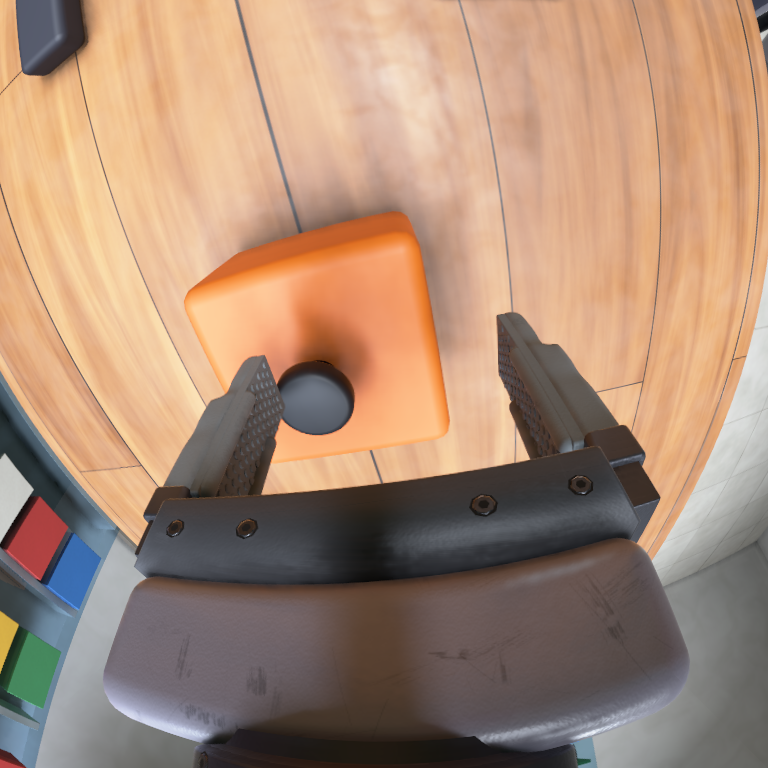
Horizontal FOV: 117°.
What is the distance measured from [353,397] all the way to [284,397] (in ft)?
0.108

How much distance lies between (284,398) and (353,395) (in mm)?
33

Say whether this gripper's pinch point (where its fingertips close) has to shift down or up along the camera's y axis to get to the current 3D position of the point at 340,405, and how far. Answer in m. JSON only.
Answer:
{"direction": "down", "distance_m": 0.019}

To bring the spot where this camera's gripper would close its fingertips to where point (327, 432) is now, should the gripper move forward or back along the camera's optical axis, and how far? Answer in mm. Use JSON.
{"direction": "forward", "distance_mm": 32}

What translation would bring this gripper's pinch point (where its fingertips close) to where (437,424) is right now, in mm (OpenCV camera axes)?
(32, 33, 66)

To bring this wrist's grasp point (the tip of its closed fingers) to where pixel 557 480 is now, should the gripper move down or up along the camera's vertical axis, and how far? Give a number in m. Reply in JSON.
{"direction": "down", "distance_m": 0.026}

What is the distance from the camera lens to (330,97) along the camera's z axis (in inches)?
7.42

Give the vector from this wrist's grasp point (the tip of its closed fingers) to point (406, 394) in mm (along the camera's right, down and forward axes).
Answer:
(13, 14, 54)

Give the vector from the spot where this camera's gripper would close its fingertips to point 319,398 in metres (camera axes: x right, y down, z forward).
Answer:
(-0.030, 0.015, 0.020)

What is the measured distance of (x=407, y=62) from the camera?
0.175 m

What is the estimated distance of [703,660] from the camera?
1.884 meters

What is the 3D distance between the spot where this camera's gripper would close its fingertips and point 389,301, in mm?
39

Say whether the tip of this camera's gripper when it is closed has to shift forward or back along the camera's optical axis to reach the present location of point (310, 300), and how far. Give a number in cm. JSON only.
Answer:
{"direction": "forward", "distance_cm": 2.2}

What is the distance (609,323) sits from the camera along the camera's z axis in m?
0.276

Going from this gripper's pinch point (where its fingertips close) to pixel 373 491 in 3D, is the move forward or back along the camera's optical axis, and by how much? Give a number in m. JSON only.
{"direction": "back", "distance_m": 0.087}

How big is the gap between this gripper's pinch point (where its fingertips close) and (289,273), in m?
0.064

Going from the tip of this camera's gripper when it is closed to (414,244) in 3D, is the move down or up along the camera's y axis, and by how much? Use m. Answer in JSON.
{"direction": "up", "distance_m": 0.056}

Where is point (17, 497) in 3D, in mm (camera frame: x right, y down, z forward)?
(-1079, 334, 688)

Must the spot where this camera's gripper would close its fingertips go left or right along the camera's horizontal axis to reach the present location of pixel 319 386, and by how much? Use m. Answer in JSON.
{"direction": "left", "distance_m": 0.029}

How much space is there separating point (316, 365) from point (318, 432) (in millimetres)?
36
